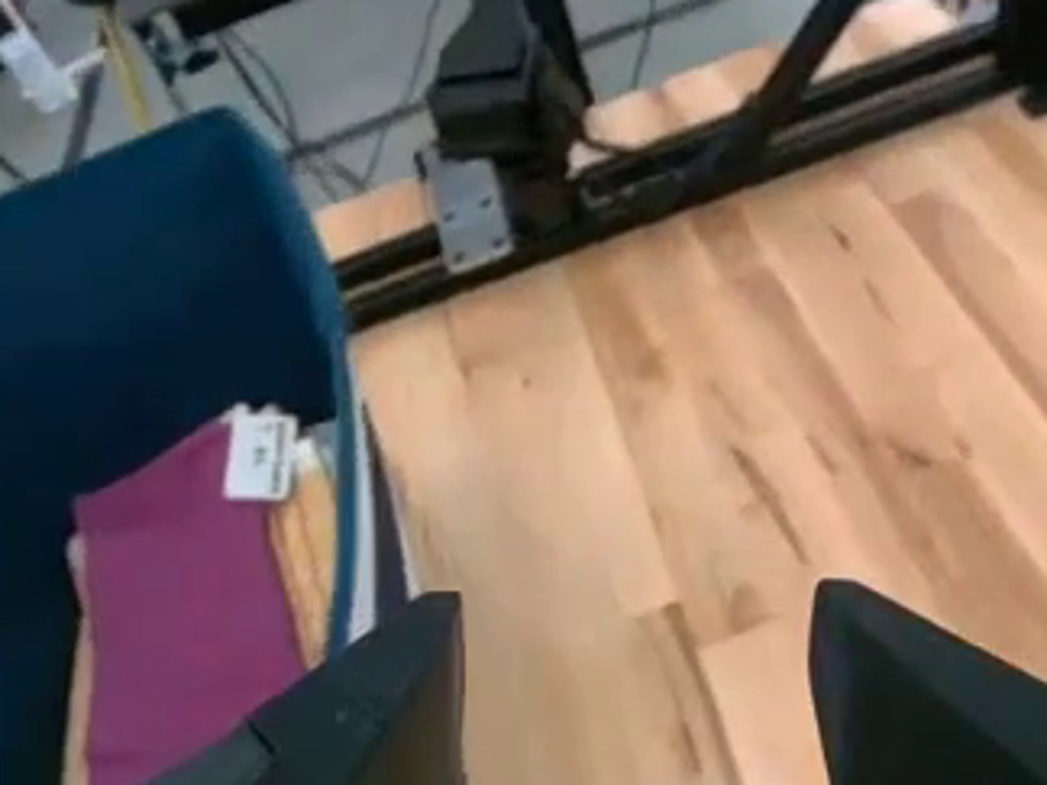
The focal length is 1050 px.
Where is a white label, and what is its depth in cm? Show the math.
Position in the image: (266, 431)
Endpoints: (257, 497), (263, 414)
Apparent span = √((263 − 257)² + (497 − 414)²) = 83 px
True span ≈ 4.8 cm
Distance from the camera = focal length × true span ÷ apparent span = 1050 × 4.8 ÷ 83 = 60.7 cm
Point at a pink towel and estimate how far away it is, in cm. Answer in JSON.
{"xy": [189, 605], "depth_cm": 55.8}
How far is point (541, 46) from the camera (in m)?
0.686
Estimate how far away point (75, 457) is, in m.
0.602
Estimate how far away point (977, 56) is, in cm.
78.0
